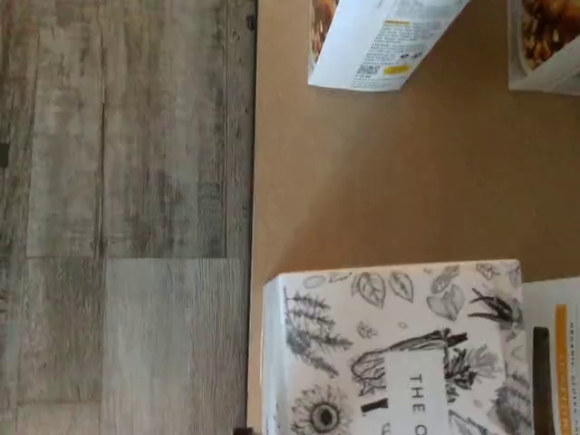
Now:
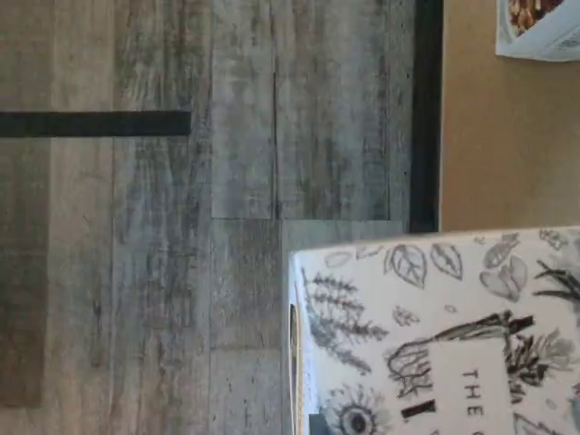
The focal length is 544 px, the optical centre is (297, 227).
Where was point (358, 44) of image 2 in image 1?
[194, 77]
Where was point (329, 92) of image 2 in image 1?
[162, 125]
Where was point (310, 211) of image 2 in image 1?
[138, 248]
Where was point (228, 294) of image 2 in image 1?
[41, 342]
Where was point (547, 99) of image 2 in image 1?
[361, 128]
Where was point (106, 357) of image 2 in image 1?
out of view
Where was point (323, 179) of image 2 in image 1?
[154, 215]
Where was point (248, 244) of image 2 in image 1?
[67, 285]
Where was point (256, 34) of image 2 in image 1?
[85, 65]
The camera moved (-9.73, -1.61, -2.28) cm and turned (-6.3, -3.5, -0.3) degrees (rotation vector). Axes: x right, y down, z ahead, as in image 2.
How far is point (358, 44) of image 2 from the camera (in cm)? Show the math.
Match in image 1: (194, 77)
Lens distortion: small
Corrected for the turn = (194, 77) rotated by (6.3, 3.5, 0.3) degrees = (226, 12)
Shift in x = 226 - 358 = -132 px
Pixels from centre = 226 - 297 = -71 px
Depth = (focal length * move right - pixels from centre * move ahead) / shift = (544 * (-9.73) - (-71) * (-2.28)) / (-132) = (-5293.12 - 161.88) / (-132) = -5455 / (-132) = 41.3 cm
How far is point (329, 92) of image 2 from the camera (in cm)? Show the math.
Match in image 1: (162, 125)
Lens distortion: small
Corrected for the turn = (162, 125) rotated by (6.3, 3.5, 0.3) degrees = (194, 63)
Shift in x = 194 - 329 = -135 px
Pixels from centre = 194 - 297 = -103 px
Depth = (focal length * move right - pixels from centre * move ahead) / shift = (544 * (-9.73) - (-103) * (-2.28)) / (-135) = (-5293.12 - 234.84) / (-135) = -5527.96 / (-135) = 40.9 cm
